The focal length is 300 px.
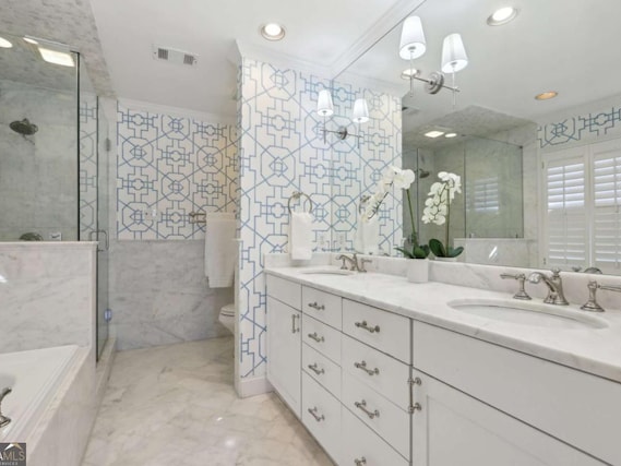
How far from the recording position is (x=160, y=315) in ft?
9.64

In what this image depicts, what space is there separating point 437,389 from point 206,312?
2739 mm

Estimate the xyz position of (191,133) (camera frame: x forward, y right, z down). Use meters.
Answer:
(3.09, -1.23, -1.03)

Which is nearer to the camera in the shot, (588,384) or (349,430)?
(588,384)

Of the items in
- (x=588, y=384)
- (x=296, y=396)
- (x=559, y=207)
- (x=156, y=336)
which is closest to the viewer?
(x=588, y=384)

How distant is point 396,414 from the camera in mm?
947

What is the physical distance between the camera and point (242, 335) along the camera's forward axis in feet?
6.63

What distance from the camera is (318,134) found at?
2300mm

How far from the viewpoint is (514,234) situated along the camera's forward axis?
1253 mm

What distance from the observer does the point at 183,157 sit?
305 centimetres

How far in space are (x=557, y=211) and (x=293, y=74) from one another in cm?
186

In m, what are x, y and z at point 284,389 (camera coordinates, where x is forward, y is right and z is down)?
(1.78, -0.16, 0.93)

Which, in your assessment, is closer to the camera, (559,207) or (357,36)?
(559,207)

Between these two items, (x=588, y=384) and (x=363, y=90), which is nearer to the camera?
(x=588, y=384)

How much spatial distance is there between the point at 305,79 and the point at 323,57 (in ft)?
0.65

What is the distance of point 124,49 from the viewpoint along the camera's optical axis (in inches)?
80.9

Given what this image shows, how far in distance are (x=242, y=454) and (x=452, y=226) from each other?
1.52 metres

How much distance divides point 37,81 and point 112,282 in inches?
66.1

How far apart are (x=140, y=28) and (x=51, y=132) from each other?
98 cm

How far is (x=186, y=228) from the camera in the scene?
3.06 meters

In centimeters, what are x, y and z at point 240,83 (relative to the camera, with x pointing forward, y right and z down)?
(204, -48, -102)

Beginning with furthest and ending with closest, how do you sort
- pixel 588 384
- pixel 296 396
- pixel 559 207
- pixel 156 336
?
1. pixel 156 336
2. pixel 296 396
3. pixel 559 207
4. pixel 588 384

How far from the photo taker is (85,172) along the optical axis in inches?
82.6
